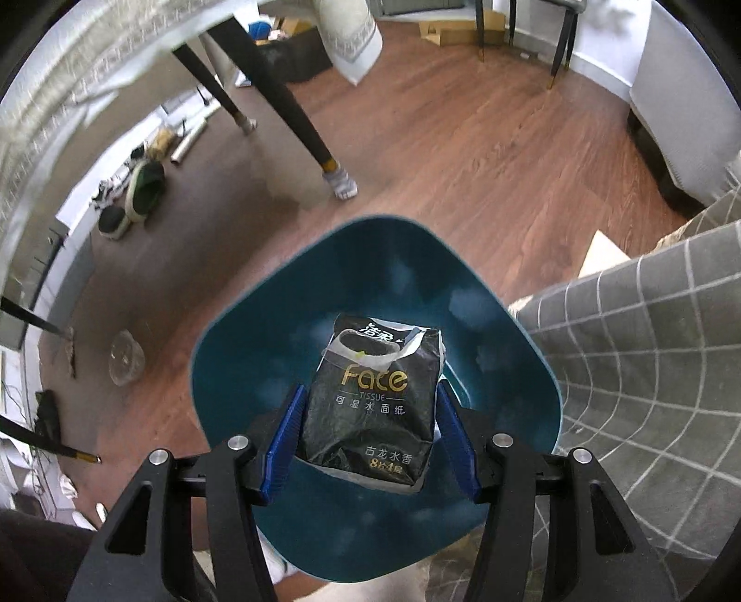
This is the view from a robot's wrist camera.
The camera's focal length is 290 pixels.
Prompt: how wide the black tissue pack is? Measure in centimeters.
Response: 5.0 cm

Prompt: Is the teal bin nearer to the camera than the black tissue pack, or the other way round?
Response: the black tissue pack

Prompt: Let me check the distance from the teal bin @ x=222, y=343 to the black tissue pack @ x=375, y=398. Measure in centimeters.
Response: 16.3 cm

